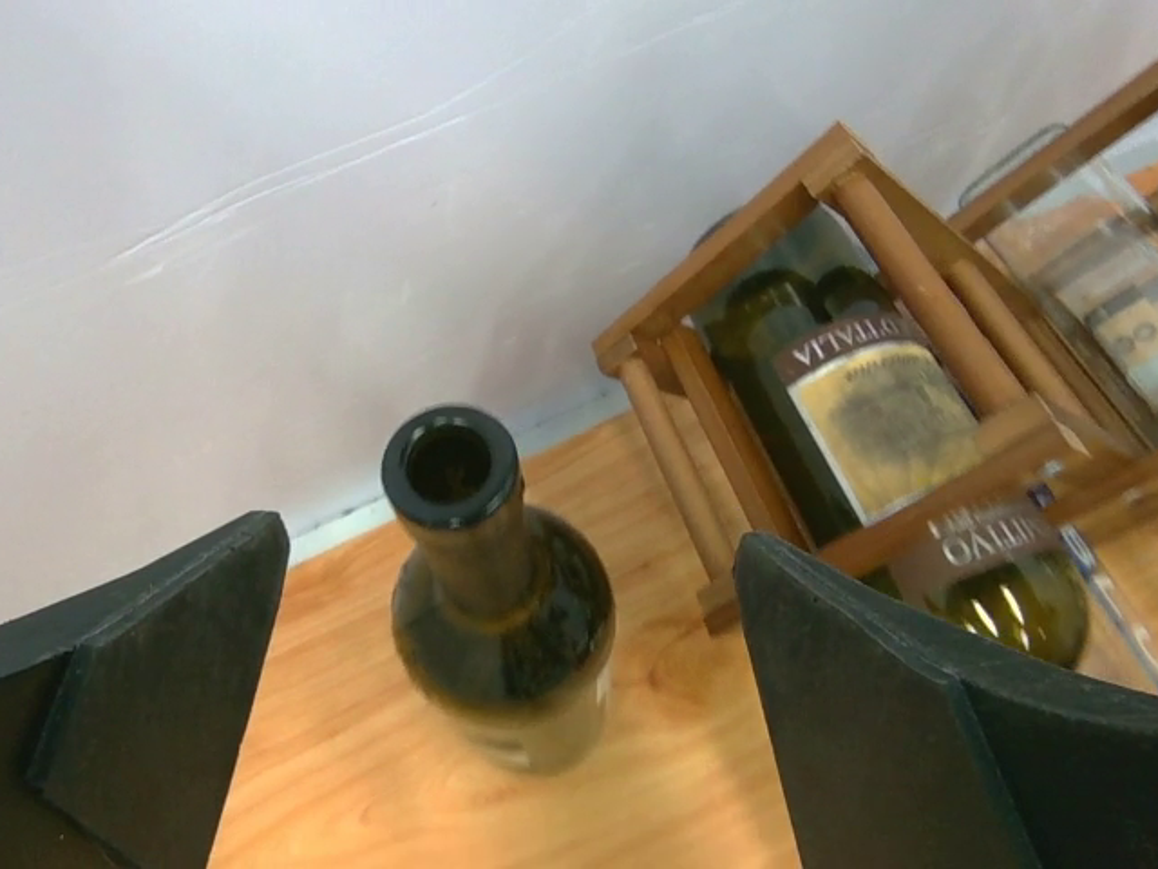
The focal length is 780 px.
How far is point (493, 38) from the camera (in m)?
0.275
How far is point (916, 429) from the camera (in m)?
0.265
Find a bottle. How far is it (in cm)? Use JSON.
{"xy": [500, 598], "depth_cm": 21.0}
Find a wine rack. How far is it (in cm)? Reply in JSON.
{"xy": [1059, 442], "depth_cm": 20.3}
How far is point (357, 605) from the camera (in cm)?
45.5
